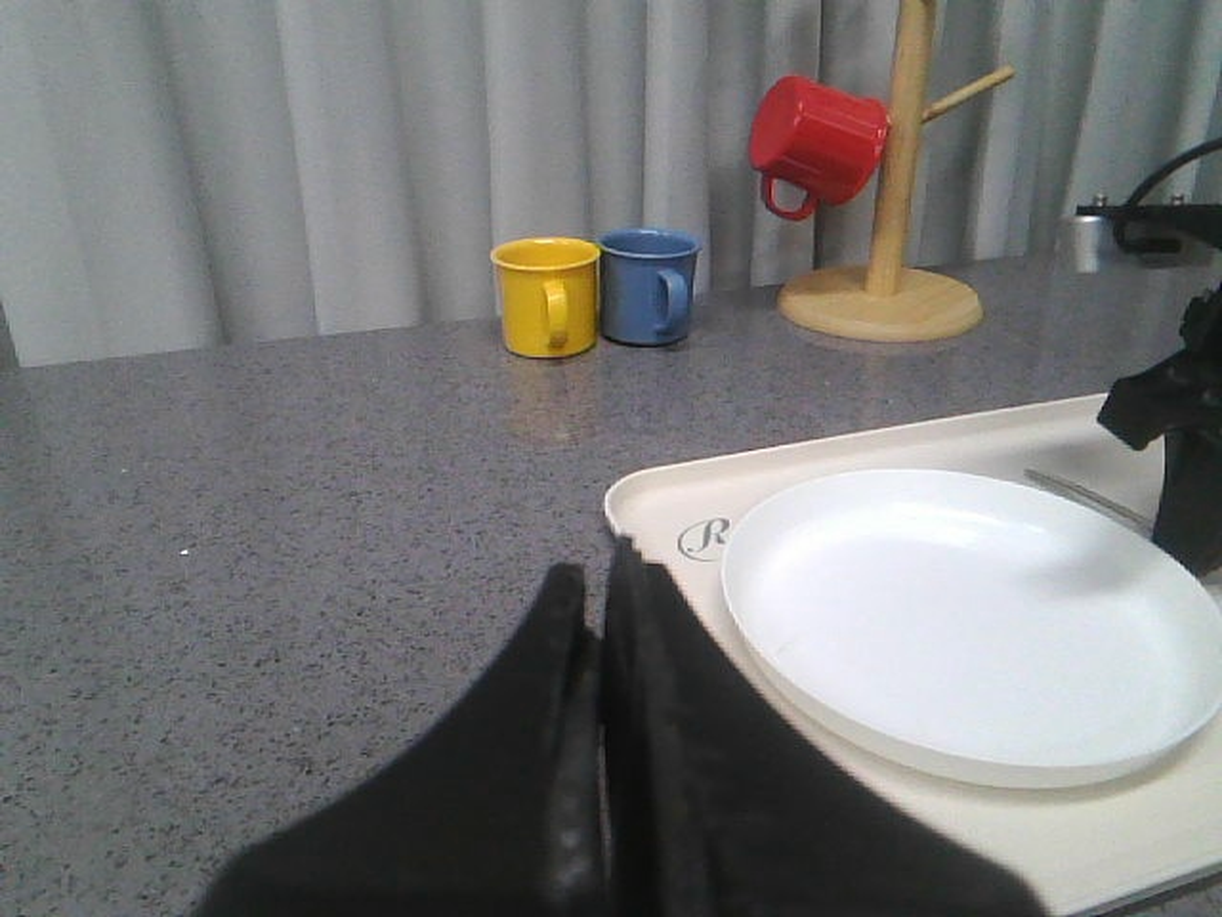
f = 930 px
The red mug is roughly 9.0 centimetres across.
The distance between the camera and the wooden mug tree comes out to 70.9 centimetres.
